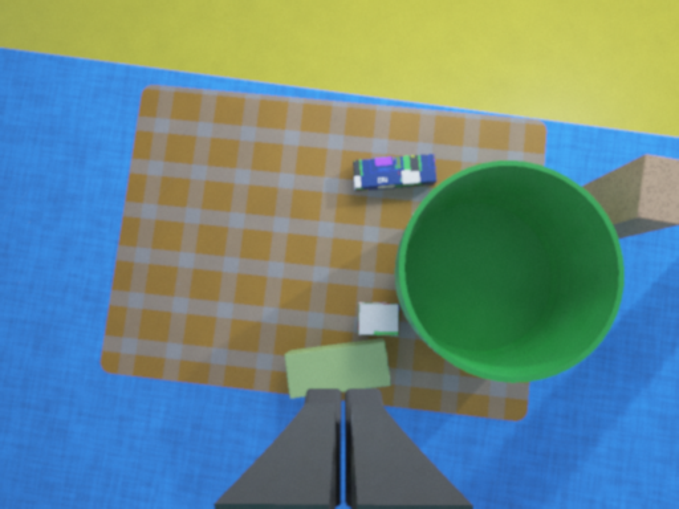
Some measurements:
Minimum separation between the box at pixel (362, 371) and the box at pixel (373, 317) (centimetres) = 0.8
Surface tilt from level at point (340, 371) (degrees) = 0
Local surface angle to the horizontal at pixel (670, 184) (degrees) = 0
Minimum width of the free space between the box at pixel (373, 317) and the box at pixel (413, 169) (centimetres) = 11.1
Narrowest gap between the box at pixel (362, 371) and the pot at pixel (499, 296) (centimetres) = 2.8
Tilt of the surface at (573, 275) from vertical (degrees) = 6
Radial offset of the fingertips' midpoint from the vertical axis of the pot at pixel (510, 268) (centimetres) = 13.1
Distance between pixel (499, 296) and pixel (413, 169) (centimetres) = 14.8
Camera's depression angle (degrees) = 84
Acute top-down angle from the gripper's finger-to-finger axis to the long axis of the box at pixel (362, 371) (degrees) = 8
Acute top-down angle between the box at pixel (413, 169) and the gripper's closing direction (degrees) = 4
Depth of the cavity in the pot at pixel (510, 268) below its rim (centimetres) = 10.2
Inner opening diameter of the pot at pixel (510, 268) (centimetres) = 15.8
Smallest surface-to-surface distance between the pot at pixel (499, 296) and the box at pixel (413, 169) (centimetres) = 2.1
